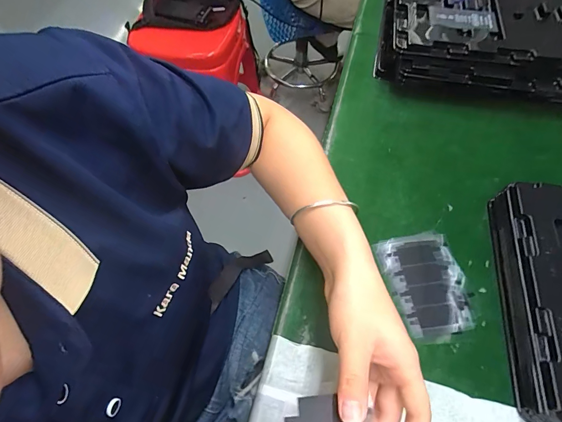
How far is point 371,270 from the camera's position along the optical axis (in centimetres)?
26.7

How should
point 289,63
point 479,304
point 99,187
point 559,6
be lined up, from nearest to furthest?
point 99,187
point 479,304
point 559,6
point 289,63

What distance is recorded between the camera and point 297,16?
1.119 m

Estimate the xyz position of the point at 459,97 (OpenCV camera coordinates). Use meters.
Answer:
(0.238, -0.152, 0.448)

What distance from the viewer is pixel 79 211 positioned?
0.662 ft

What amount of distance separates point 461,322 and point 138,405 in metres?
0.294

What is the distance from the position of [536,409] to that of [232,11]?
113.7cm

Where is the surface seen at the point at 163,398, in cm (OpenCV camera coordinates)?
(-10.3, 16.3, 29.3)

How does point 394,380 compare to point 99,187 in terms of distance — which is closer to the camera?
point 99,187

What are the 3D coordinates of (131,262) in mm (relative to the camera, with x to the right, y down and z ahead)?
(-103, 36, 232)

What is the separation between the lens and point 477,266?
35.3 cm

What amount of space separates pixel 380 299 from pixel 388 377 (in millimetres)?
53

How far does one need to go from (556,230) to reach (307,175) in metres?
0.246

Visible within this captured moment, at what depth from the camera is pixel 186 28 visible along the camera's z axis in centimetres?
99.5

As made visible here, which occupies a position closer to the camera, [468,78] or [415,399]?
[415,399]

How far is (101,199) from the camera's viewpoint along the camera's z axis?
212 mm

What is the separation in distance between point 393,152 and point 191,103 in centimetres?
26.1

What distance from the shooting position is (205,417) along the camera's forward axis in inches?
16.96

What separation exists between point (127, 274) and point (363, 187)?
0.873 feet

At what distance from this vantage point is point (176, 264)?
0.270m

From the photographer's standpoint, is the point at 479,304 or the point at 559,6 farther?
the point at 559,6

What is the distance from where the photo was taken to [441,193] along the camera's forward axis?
390 mm

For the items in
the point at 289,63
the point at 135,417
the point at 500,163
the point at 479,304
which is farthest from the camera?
the point at 289,63
